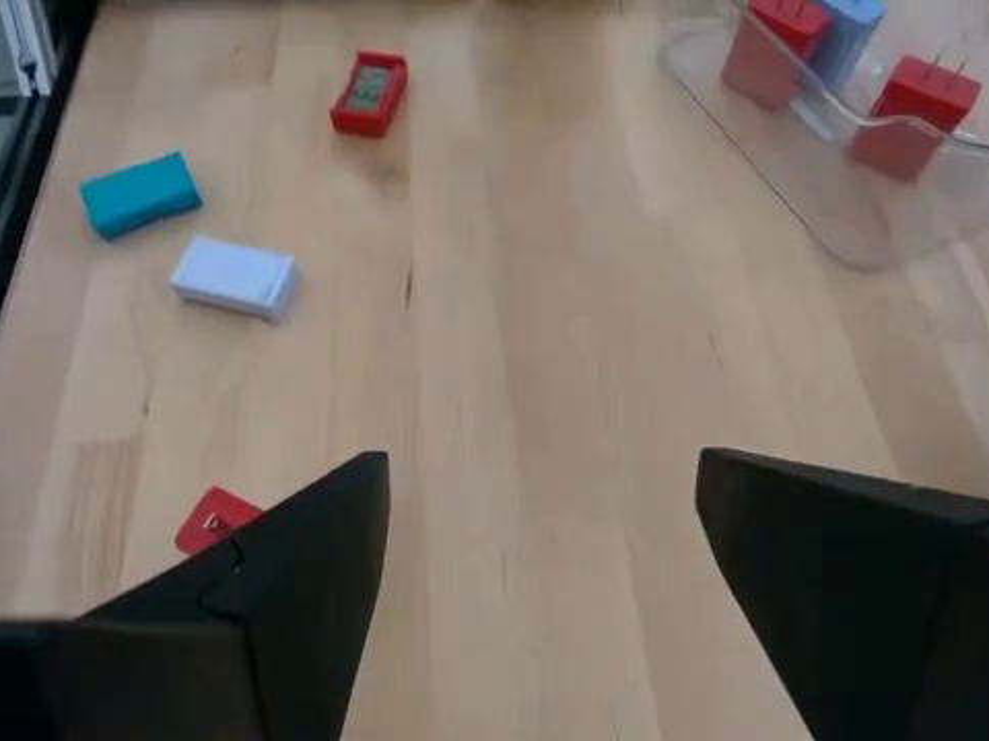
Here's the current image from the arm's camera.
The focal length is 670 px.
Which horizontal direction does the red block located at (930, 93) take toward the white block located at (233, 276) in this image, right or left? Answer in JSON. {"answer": "left"}
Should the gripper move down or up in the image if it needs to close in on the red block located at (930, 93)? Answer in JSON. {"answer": "up"}
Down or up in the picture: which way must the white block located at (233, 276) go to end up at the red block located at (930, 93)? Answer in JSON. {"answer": "up"}
